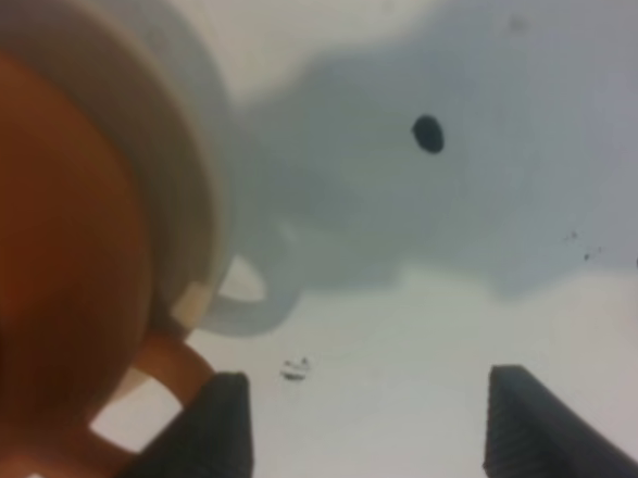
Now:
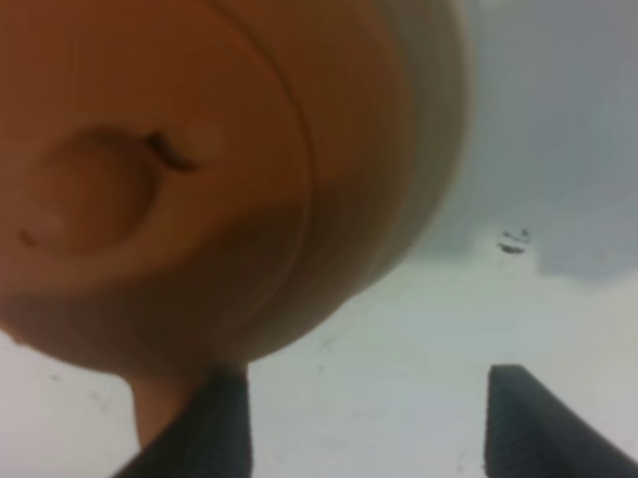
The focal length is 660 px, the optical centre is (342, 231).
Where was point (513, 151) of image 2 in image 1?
[283, 291]
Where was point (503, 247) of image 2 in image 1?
[285, 374]
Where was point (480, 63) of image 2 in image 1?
[244, 215]
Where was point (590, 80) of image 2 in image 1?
[344, 229]
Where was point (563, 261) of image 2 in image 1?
[339, 385]
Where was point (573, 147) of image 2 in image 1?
[336, 285]
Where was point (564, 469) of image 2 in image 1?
on the gripper
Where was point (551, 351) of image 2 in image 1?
[338, 467]
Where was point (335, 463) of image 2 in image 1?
out of view
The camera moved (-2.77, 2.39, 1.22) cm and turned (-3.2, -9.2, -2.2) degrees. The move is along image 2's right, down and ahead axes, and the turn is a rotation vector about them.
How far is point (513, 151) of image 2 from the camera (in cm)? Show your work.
Same point in image 1: (283, 291)
Lens distortion: small
Without the rotation = (283, 291) rotated by (3.2, 9.2, 2.2) degrees = (388, 254)
Parallax in x = 388 - 513 = -125 px
Pixels from centre = 388 - 342 = 46 px
Depth = (focal length × move right - pixels from centre × move ahead) / parallax = (660 × (-2.77) - 46 × 1.22) / (-125) = (-1828.2 - 56.12) / (-125) = -1884.32 / (-125) = 15.1 cm
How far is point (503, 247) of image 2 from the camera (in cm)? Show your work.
Same point in image 1: (285, 374)
Lens distortion: small
Without the rotation = (285, 374) rotated by (3.2, 9.2, 2.2) degrees = (387, 335)
Parallax in x = 387 - 503 = -116 px
Pixels from centre = 387 - 342 = 45 px
Depth = (focal length × move right - pixels from centre × move ahead) / parallax = (660 × (-2.77) - 45 × 1.22) / (-116) = (-1828.2 - 54.9) / (-116) = -1883.1 / (-116) = 16.2 cm
